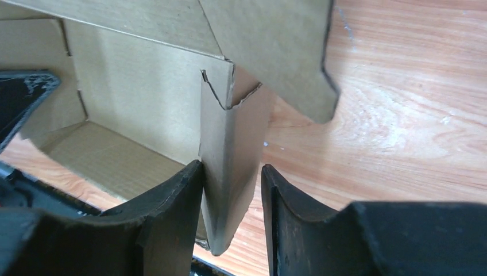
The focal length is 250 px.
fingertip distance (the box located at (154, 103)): 0.078 meters.
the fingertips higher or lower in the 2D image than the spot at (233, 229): Higher.
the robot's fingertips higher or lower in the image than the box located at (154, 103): Lower.
